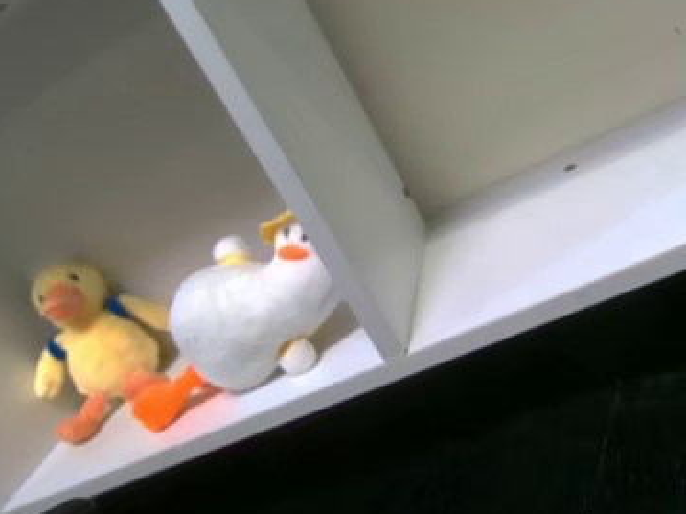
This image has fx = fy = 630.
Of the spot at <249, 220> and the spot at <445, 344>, the spot at <445, 344> is lower.
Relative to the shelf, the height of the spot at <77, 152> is 0.168 m.
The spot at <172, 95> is 0.167 m above the shelf.
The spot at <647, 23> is 0.057 m above the shelf.
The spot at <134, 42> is 0.206 m above the shelf.
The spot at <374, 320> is 0.024 m above the shelf.
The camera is 0.148 m above the shelf.
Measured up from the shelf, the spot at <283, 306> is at 0.042 m.
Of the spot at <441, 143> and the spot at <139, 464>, the spot at <139, 464> is lower.
